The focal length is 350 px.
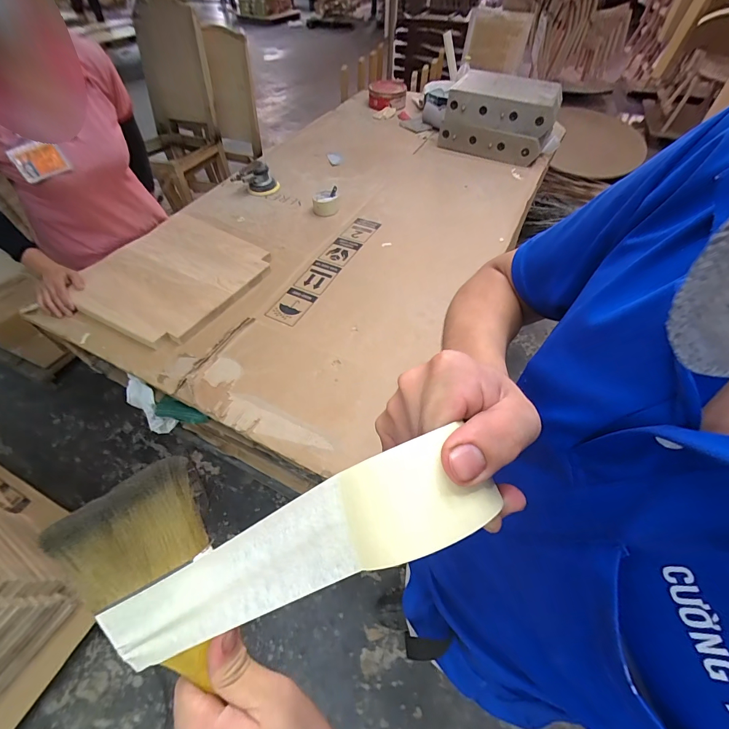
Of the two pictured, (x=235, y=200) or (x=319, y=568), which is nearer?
(x=319, y=568)

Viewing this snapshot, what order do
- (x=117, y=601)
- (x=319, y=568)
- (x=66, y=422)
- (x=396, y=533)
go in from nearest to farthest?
(x=396, y=533) < (x=319, y=568) < (x=117, y=601) < (x=66, y=422)

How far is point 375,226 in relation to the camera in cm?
111.4

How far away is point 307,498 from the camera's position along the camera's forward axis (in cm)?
18.0

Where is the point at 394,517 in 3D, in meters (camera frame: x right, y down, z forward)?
(0.013, 0.069, 0.157)

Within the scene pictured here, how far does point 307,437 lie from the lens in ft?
2.239

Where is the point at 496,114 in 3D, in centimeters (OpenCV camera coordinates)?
(48.2, -91.2, 127.1)

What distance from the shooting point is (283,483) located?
43.41 inches

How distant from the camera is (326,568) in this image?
0.178 metres

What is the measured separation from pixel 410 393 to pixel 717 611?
6.12 inches

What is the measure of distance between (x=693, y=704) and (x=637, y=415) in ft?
0.405

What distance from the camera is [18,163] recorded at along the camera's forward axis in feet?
2.587

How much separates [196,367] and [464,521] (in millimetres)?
754

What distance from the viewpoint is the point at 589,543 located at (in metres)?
0.195

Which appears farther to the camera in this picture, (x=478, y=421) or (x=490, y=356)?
(x=490, y=356)

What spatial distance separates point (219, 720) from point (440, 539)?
0.584ft

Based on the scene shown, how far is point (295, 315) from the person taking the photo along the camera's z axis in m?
0.885

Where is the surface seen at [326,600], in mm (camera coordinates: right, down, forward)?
(-137, 841, 1241)

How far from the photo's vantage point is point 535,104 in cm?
122.9

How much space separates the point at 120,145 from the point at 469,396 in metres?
1.191

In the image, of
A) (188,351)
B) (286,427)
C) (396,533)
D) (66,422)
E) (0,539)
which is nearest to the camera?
(396,533)

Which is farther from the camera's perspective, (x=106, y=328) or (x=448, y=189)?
(x=448, y=189)

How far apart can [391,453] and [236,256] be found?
0.971 m
